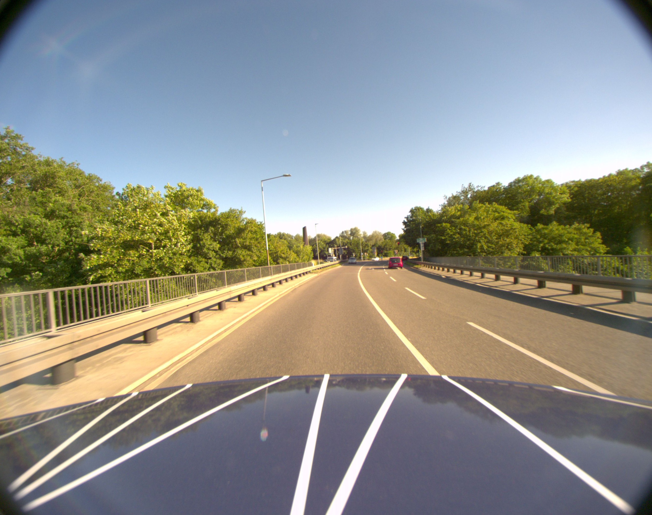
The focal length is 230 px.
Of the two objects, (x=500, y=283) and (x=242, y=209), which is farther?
(x=242, y=209)

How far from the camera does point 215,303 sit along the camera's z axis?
5902 mm

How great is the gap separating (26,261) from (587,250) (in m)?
63.4

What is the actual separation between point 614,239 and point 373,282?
55.9 metres

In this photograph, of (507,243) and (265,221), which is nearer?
(265,221)

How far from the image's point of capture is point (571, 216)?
154 ft

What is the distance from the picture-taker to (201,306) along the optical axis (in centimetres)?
515

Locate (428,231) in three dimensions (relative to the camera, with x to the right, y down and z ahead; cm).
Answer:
(1777, -507, 4032)

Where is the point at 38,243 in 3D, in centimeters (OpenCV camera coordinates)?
(-2845, -165, 2253)

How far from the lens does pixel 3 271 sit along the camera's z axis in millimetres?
19562

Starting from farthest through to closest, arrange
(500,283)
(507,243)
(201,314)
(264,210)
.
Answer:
(507,243) → (264,210) → (500,283) → (201,314)

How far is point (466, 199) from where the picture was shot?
168ft

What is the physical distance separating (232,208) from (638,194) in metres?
67.3

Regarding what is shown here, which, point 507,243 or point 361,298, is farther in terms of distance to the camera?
point 507,243

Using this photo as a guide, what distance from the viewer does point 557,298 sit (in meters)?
7.29

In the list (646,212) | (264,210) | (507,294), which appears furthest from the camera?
(646,212)

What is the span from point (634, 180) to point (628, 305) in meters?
62.3

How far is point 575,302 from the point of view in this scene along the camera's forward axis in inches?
263

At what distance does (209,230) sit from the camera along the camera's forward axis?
17252mm

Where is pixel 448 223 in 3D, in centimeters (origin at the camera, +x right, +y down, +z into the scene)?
(1868, -558, 3517)

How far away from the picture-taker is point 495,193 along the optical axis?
161ft

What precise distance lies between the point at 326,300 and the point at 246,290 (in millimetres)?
3009

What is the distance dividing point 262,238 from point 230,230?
3442mm
